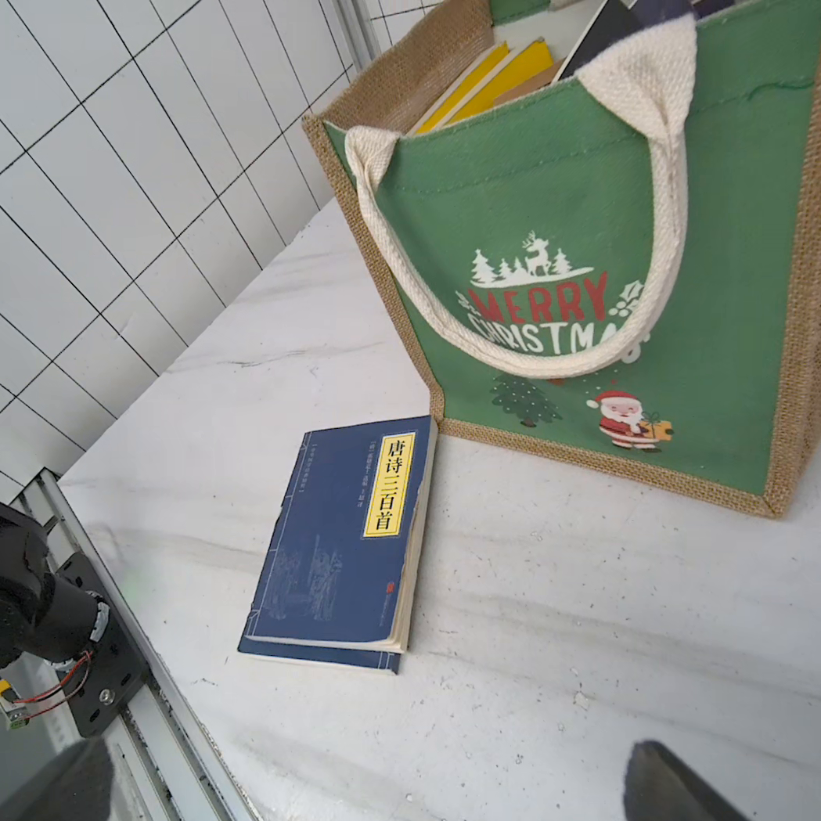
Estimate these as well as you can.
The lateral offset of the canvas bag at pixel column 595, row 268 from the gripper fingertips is 10.7cm right.
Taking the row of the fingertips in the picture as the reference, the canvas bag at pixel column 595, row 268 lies above it.
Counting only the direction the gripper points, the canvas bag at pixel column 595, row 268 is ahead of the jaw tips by 20.0cm.
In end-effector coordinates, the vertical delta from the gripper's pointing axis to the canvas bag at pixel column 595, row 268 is 5.6cm up.
